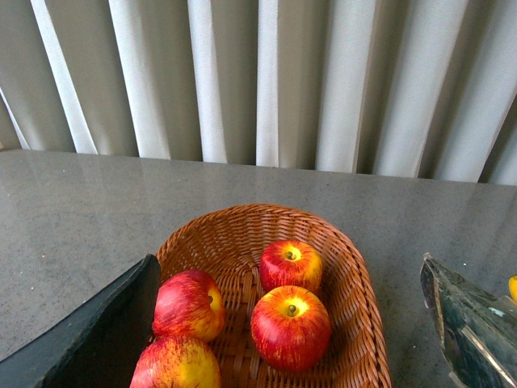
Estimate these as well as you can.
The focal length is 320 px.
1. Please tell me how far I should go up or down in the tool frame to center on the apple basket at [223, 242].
It's 7.8 inches down.
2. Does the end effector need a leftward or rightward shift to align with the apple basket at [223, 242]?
Left, I think.
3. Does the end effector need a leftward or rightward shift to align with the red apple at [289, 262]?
Right, I think.
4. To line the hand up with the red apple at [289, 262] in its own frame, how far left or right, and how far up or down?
Go 1.0 inches right and 6.1 inches down.
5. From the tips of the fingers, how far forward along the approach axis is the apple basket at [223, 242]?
Approximately 10.6 inches.
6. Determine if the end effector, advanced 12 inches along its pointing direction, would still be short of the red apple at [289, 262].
no
